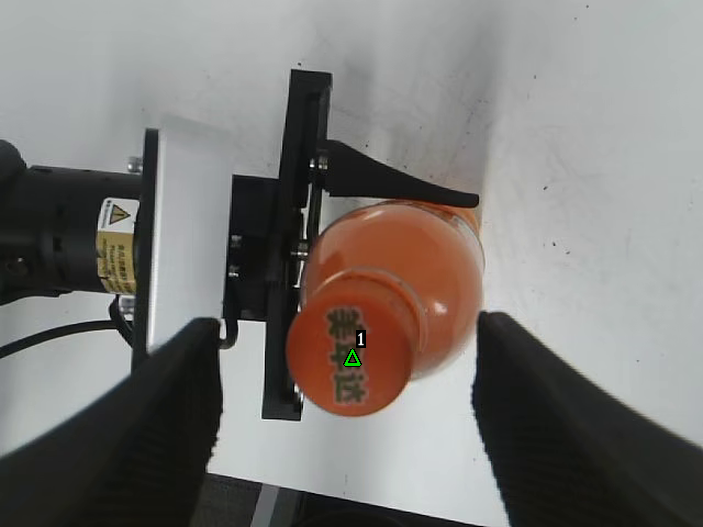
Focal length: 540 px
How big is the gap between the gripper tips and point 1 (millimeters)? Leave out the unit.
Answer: 4
